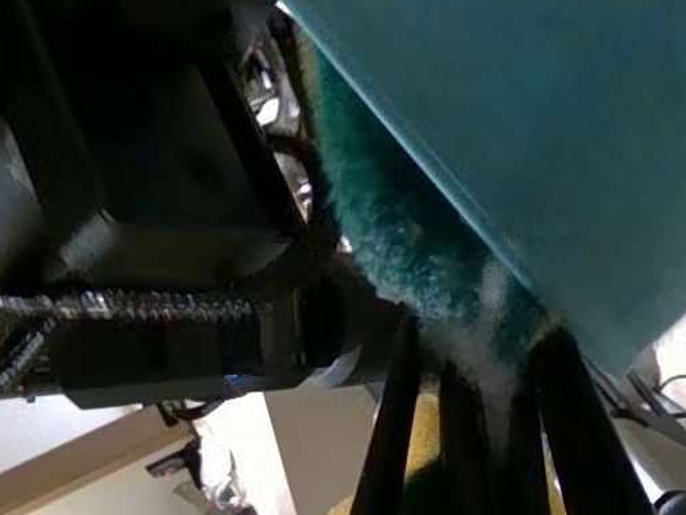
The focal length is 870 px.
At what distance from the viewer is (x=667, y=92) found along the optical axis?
0.10 meters

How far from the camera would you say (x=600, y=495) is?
85 millimetres

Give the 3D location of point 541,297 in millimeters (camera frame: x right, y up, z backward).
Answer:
(23, -5, -98)

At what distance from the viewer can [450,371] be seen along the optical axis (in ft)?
0.33

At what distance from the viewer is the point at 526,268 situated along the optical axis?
0.10m

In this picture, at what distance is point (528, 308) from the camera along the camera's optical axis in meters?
0.10

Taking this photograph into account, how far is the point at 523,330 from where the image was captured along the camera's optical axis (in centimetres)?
10.0

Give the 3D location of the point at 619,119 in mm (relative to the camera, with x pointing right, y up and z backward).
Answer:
(30, 15, -94)

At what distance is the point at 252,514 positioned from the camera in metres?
2.06

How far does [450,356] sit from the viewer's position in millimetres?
100

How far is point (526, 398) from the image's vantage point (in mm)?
100
